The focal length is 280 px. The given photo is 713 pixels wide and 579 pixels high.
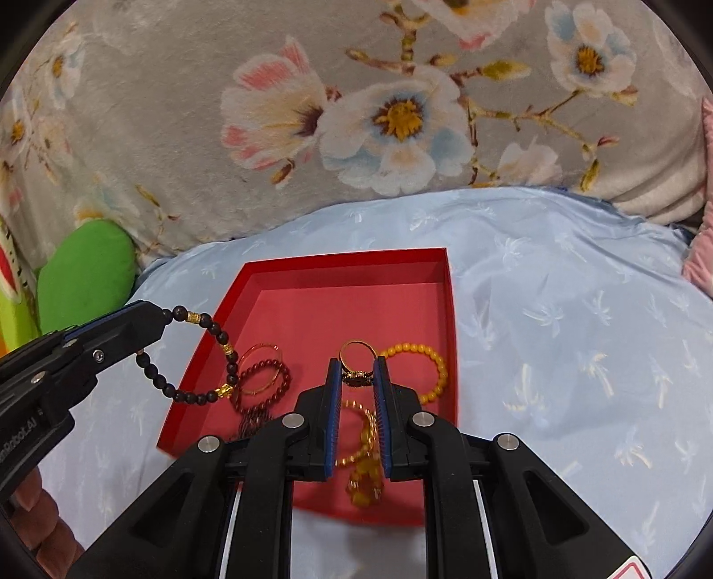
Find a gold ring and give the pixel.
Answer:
(357, 362)

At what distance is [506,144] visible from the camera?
0.320 metres

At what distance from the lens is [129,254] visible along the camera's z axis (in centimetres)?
48.1

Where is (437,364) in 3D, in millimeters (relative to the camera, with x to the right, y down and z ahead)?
(68, 57, 228)

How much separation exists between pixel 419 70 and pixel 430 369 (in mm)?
343

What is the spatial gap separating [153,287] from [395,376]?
0.471 m

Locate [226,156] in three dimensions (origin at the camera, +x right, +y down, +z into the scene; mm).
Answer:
(-207, -225, 356)

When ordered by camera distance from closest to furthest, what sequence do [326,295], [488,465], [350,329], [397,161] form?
[488,465] → [350,329] → [326,295] → [397,161]

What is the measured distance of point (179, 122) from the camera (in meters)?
0.289

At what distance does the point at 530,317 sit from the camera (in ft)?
0.786

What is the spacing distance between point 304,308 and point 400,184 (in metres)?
0.252

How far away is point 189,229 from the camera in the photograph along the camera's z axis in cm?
47.7

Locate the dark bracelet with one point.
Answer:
[196, 356]

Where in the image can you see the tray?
(448,312)

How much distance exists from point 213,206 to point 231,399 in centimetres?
36.1

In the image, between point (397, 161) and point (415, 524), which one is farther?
point (397, 161)

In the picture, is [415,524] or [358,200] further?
[358,200]

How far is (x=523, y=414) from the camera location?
18.1cm

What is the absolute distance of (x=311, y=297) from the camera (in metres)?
0.323

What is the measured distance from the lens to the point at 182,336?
1.050ft
